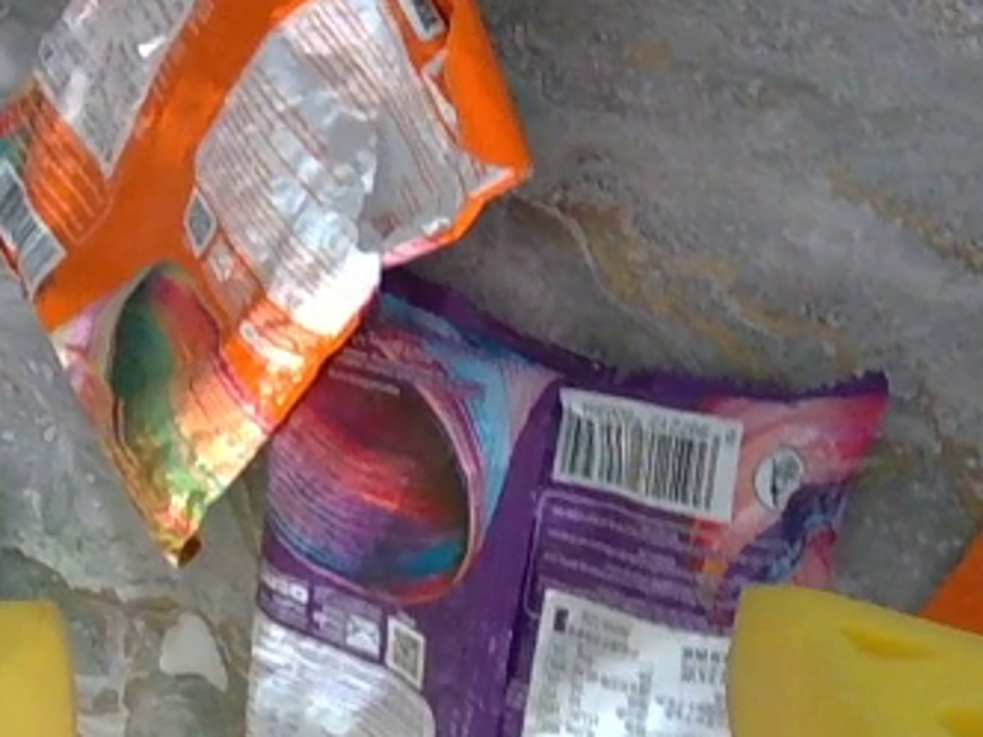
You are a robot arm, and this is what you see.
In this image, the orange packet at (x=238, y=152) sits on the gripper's left.
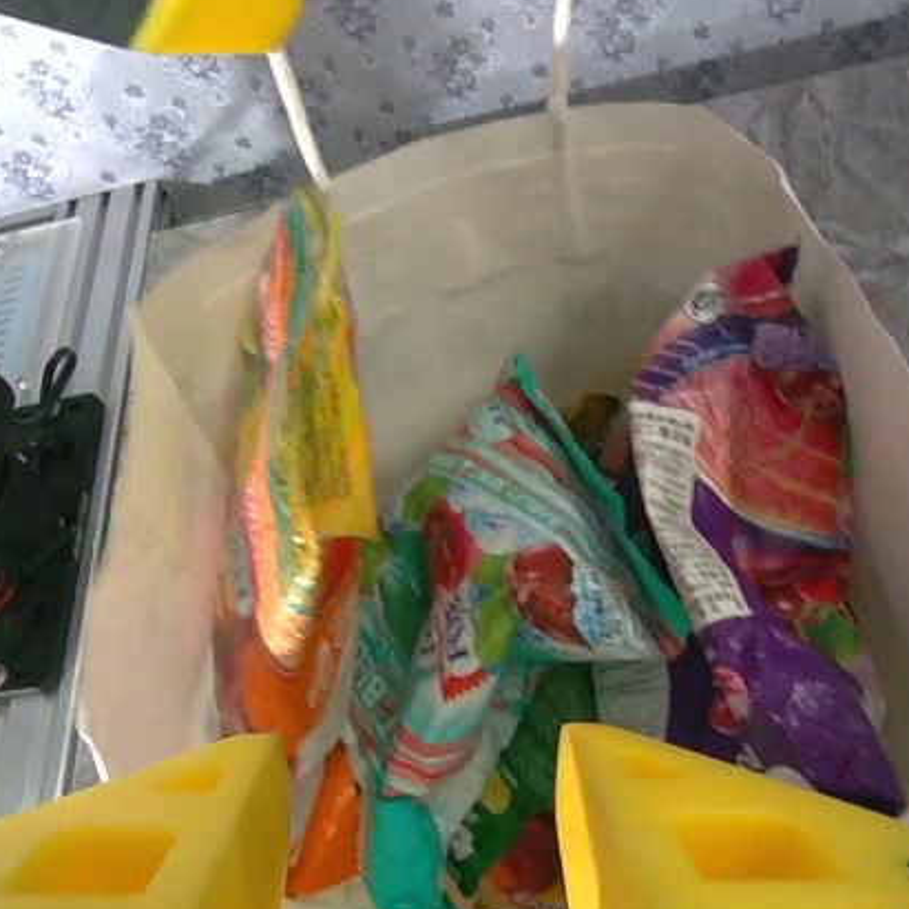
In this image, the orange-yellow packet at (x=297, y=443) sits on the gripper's left.
